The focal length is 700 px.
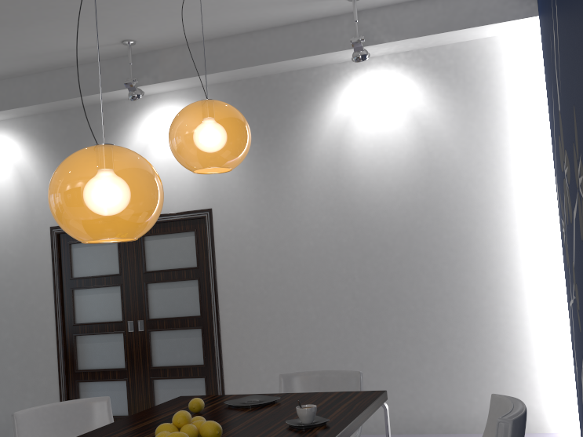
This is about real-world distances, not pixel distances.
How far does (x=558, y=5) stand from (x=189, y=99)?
155 inches

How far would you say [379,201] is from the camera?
19.4 feet

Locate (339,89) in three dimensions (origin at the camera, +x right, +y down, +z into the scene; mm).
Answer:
(417, -1124, 6071)

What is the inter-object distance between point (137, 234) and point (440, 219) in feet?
12.8

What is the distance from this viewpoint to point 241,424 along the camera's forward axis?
2.83 meters

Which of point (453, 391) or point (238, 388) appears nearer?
point (453, 391)

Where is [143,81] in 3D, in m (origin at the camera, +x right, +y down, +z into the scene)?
(-1.34, -1.24, 6.36)

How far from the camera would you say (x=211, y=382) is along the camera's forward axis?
6.33 meters

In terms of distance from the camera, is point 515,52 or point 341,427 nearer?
point 341,427

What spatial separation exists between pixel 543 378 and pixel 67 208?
14.5 ft

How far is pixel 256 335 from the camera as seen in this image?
20.3ft

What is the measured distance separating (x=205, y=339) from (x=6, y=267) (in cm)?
229

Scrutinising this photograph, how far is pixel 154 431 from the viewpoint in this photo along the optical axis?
285cm

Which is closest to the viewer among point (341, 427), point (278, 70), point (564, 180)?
point (341, 427)

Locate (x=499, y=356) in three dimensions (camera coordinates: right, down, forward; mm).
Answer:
(1667, 1107, 5507)

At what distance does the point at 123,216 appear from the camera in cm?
212

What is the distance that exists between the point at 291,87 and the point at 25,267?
3.24 metres

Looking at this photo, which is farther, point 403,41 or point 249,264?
point 249,264

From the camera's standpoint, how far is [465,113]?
18.7ft

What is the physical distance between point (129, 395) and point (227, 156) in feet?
14.2

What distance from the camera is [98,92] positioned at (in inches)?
256

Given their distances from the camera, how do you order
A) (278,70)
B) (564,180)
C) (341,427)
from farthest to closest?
(278,70) → (564,180) → (341,427)

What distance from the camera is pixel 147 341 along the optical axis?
21.5 ft
